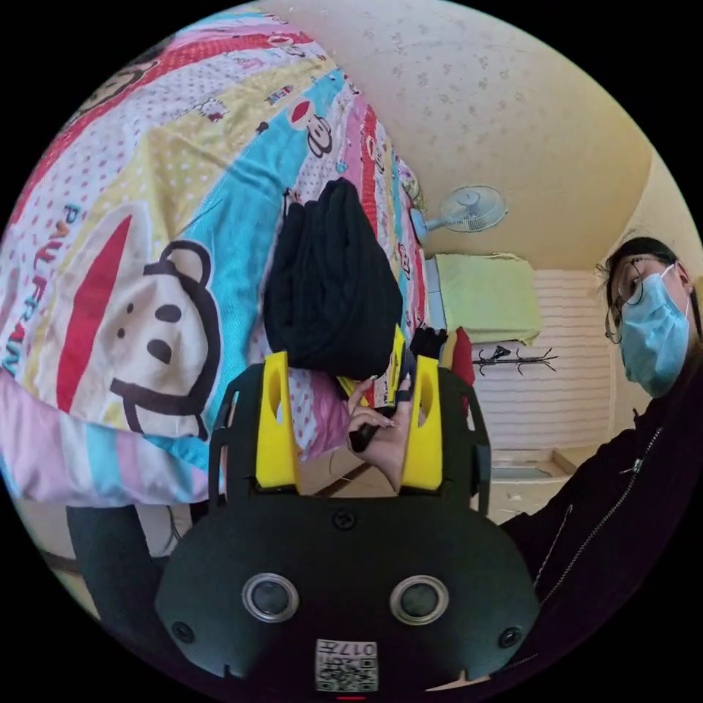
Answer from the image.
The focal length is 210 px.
which one closer to camera, pixel (376,491) or pixel (311,389)? Pixel (311,389)
How far does pixel (505,306) lie from the point of view of this shot? Measure in meters. About 1.95 m
depth from camera for pixel (480,328)
Measure in meters. About 2.03 m
Camera-to-pixel (292,230) range? Measure in meters. About 0.26 m
Need depth of pixel (188,236) from the camera. Measure in meters. About 0.15 m
